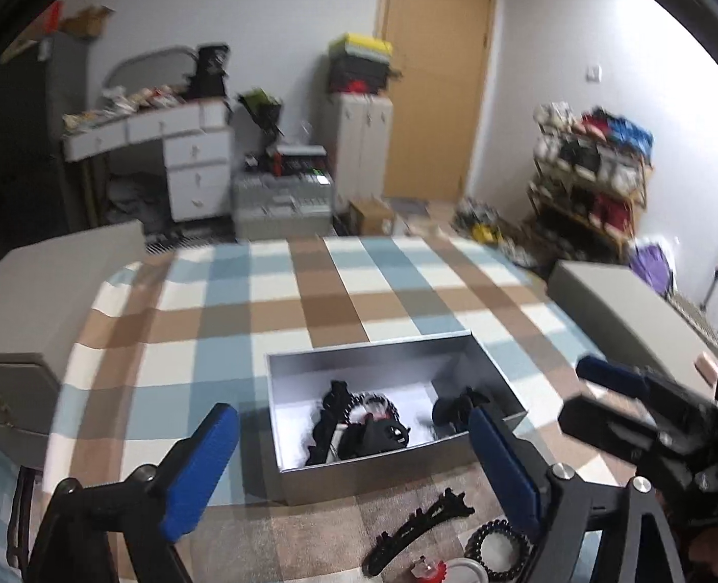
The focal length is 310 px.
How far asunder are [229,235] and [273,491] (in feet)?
5.26

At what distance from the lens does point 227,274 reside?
1.398 ft

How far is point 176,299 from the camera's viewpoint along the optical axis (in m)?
0.37

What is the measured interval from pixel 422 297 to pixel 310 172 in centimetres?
111.7

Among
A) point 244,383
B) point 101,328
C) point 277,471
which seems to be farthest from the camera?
point 101,328

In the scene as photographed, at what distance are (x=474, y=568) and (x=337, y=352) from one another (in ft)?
0.64

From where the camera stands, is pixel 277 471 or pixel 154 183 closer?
pixel 277 471

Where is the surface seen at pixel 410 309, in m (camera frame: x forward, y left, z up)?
(0.401, -0.066, -0.023)

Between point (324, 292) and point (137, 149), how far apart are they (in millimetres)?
1905

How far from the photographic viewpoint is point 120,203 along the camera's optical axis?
1372 millimetres

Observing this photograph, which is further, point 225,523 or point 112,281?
point 112,281

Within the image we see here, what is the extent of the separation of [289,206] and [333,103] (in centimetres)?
66.1

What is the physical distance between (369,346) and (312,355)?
0.151ft

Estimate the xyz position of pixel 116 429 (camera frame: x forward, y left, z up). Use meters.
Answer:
(0.199, 0.220, -0.117)

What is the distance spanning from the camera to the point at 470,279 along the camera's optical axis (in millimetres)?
491

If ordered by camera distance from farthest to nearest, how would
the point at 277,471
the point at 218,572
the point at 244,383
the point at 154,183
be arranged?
the point at 154,183 → the point at 244,383 → the point at 277,471 → the point at 218,572

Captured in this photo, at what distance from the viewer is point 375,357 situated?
0.25 metres

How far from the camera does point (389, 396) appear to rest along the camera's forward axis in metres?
0.28

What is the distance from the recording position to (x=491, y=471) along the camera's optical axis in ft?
0.26

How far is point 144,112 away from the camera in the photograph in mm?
1075

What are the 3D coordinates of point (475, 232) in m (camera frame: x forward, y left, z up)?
(1.697, -0.663, 0.349)

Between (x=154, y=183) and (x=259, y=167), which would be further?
(x=154, y=183)

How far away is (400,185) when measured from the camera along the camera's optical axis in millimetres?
2259
